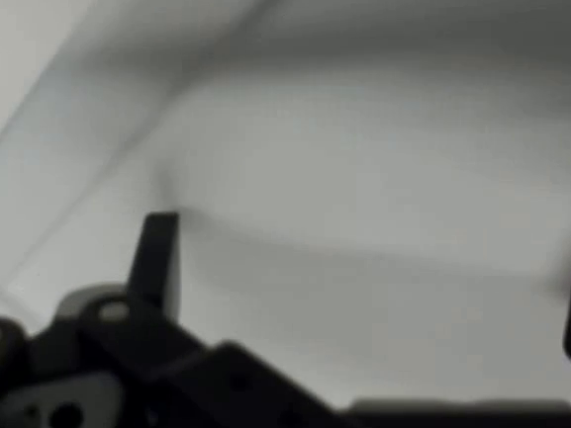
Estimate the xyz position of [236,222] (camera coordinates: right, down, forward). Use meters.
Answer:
(-0.012, 0.002, 0.169)

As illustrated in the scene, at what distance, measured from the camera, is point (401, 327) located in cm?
17.5

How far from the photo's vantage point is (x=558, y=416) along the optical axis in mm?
101

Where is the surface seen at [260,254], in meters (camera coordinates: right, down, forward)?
(-0.006, 0.009, 0.174)

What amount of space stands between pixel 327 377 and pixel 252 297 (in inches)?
1.20

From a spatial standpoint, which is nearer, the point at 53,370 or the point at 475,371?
the point at 53,370

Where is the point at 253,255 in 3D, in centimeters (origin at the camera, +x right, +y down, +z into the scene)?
(-0.8, 1.0, 17.5)

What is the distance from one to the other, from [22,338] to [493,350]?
106 millimetres

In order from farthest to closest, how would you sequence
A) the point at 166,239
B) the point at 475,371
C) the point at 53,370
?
the point at 475,371
the point at 166,239
the point at 53,370

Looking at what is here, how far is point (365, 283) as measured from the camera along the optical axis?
17.0 cm

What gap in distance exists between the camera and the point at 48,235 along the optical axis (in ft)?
0.64

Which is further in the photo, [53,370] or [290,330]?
[290,330]

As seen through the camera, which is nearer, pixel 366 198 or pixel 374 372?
pixel 366 198

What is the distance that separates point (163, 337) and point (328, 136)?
5.8 centimetres

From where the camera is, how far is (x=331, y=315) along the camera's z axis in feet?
0.59

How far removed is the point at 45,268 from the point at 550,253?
133 millimetres

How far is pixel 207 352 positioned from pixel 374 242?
0.225 ft

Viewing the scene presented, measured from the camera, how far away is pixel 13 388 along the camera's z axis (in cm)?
10.5

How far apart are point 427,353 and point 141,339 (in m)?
0.09

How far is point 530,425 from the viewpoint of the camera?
0.323 feet

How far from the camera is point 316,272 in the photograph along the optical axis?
17.2cm

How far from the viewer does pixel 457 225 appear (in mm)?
151

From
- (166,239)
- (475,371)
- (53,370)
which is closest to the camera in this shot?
(53,370)
